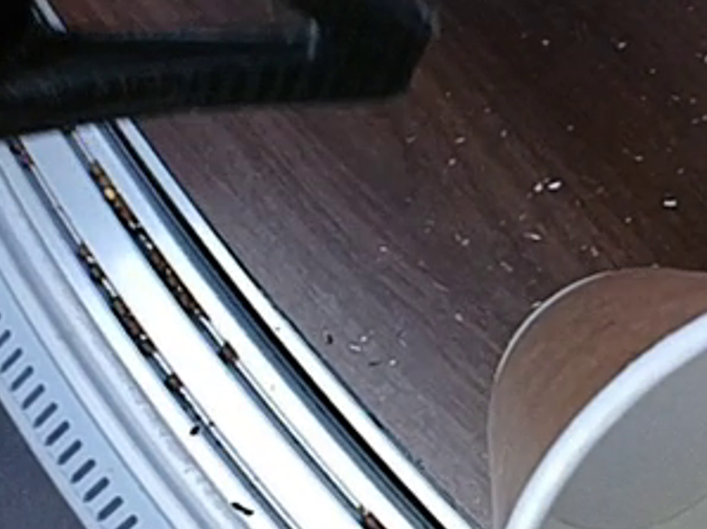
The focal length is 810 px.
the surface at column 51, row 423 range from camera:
37 cm
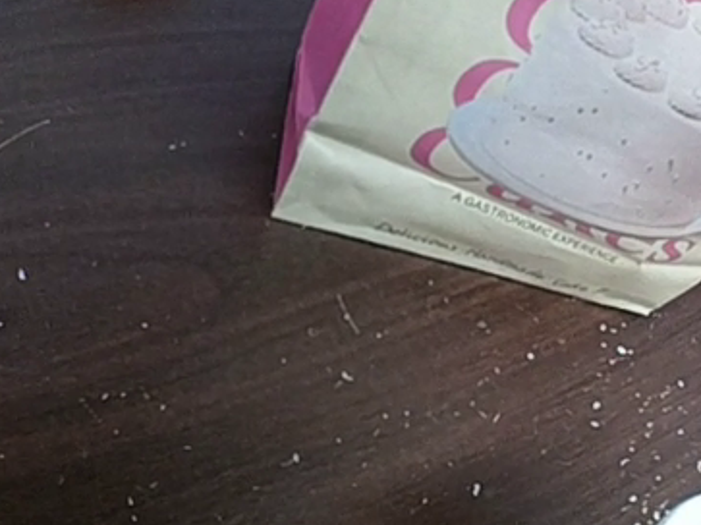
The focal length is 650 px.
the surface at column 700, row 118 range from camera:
19 cm
